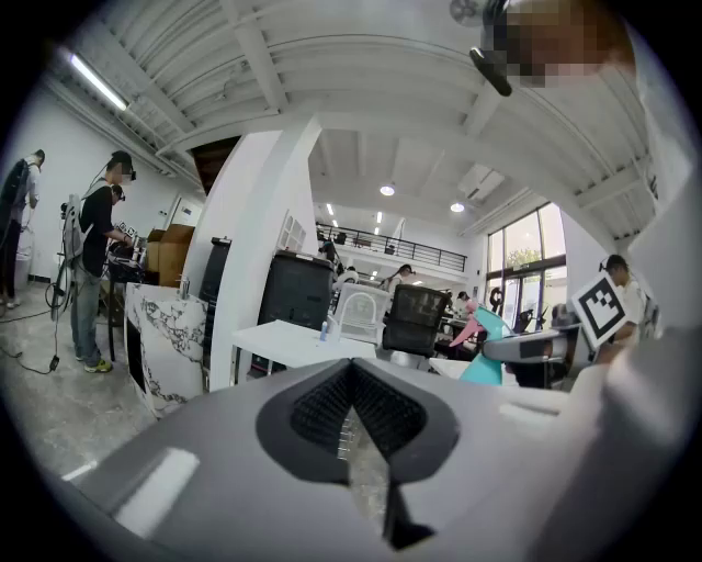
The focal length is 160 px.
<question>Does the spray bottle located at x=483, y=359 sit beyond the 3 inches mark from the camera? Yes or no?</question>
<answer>yes</answer>
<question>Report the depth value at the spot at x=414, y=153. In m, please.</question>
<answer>4.088</answer>
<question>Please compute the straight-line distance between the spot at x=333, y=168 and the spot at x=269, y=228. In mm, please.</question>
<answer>5992</answer>
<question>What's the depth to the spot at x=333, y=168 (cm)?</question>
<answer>563.5</answer>
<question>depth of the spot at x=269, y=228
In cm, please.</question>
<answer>107.4</answer>
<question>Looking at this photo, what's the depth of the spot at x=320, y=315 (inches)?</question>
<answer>51.5</answer>
